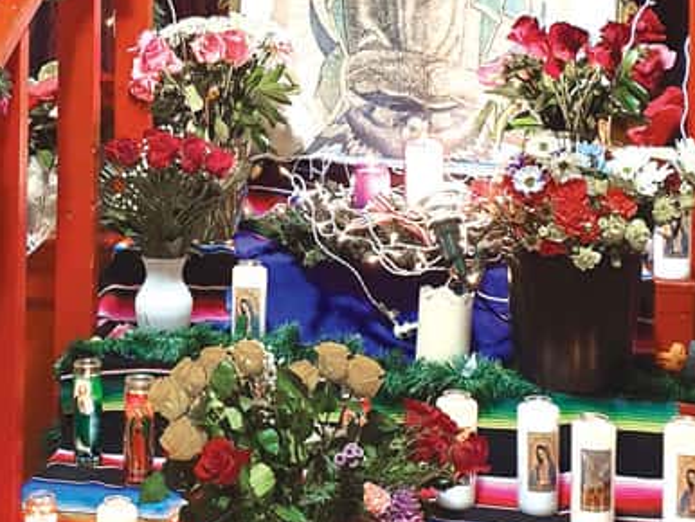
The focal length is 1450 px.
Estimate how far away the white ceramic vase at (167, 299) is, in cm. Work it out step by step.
Opposite edges: (163, 258), (163, 333)
True size ~ 14.4 cm
Size in the image = 333 - 258 = 75 px
Depth = focal length * true size / size in the image = 1450 * 14.4 / 75 = 278.4 cm
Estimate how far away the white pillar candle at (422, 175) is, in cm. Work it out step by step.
Opposite edges: (422, 136), (422, 204)
True size ~ 13.8 cm
Size in the image = 204 - 136 = 68 px
Depth = focal length * true size / size in the image = 1450 * 13.8 / 68 = 294.3 cm
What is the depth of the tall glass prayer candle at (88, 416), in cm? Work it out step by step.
Opposite edges: (87, 356), (86, 464)
True size ~ 19.0 cm
Size in the image = sqrt((87 - 86)**2 + (464 - 356)**2) = 108 px
Depth = focal length * true size / size in the image = 1450 * 19.0 / 108 = 255.1 cm
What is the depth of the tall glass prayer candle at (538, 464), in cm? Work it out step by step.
Opposite edges: (537, 396), (539, 517)
True size ~ 19.0 cm
Size in the image = sqrt((539 - 537)**2 + (517 - 396)**2) = 121 px
Depth = focal length * true size / size in the image = 1450 * 19.0 / 121 = 227.7 cm
